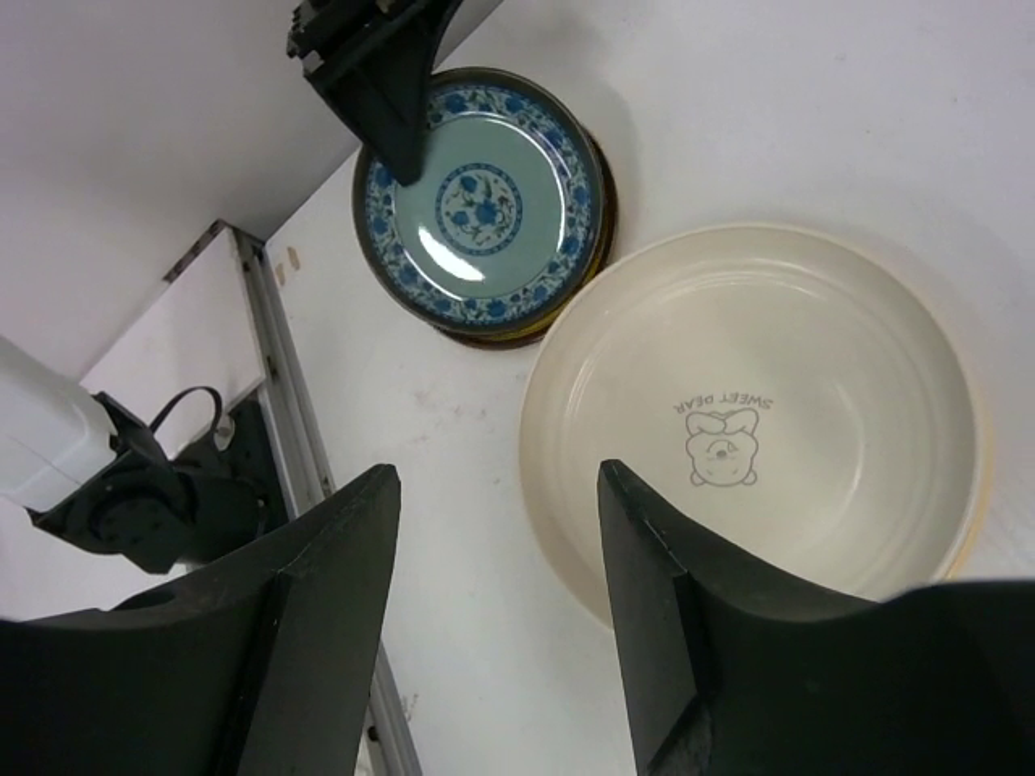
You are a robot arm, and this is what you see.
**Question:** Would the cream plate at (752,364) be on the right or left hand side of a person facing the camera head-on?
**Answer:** left

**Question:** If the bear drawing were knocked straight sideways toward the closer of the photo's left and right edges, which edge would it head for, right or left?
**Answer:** right

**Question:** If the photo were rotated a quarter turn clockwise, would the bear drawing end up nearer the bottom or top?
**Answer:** bottom

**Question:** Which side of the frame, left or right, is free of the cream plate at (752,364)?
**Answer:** left

